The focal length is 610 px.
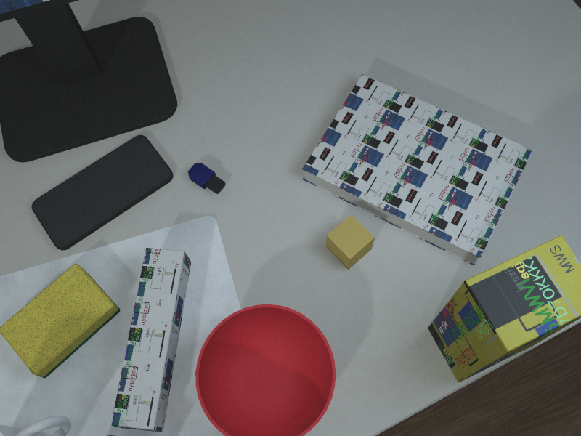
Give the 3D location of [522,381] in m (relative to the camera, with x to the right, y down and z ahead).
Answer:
(0.499, 0.351, 1.304)

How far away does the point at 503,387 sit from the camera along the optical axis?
1300 mm

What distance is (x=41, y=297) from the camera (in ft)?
2.14

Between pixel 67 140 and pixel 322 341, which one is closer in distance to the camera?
pixel 322 341

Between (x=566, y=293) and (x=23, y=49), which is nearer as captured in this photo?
(x=566, y=293)

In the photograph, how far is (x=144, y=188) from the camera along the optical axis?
0.72 metres

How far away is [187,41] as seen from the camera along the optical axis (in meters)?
0.81

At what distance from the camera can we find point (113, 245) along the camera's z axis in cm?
70.3

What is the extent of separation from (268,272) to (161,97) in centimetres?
26.9

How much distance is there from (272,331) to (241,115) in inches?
11.12

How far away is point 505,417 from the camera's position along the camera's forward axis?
4.190 feet

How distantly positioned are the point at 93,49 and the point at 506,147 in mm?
539

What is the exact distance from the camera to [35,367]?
624 mm

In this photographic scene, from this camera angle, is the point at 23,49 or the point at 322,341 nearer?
the point at 322,341

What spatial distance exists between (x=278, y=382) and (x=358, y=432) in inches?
3.74

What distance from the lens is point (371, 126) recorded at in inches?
28.29

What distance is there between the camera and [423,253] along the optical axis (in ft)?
2.25

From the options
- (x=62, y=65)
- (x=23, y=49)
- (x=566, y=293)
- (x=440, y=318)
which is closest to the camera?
(x=566, y=293)

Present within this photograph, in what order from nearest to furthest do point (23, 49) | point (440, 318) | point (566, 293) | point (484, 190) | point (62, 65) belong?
point (566, 293)
point (440, 318)
point (484, 190)
point (62, 65)
point (23, 49)

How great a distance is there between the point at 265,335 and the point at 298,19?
432mm

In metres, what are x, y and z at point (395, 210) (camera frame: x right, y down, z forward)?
(0.117, -0.009, 0.676)

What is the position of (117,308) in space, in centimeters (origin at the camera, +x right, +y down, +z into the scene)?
(-18.9, 9.9, 66.2)

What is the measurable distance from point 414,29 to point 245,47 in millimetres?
225
